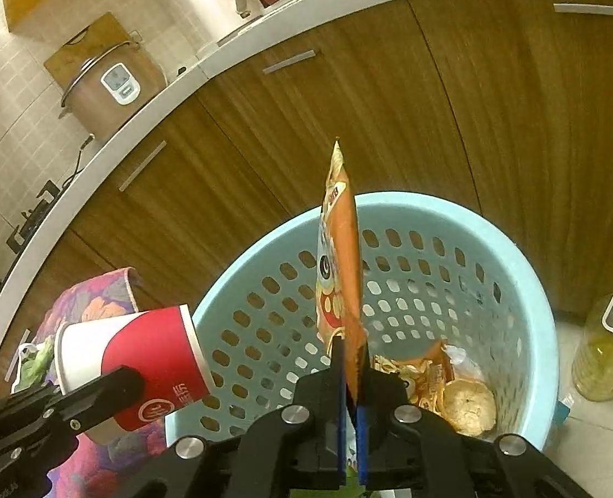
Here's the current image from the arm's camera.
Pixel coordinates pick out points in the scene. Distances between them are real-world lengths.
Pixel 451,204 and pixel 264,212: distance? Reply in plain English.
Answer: Approximately 710 millimeters.
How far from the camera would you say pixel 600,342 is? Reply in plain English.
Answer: It's about 384 millimeters away.
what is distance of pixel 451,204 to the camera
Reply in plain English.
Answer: Around 209 millimeters.
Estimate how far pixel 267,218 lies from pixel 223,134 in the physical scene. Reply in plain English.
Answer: ~256 millimeters
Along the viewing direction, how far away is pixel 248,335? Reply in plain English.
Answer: Looks like 300 millimeters.
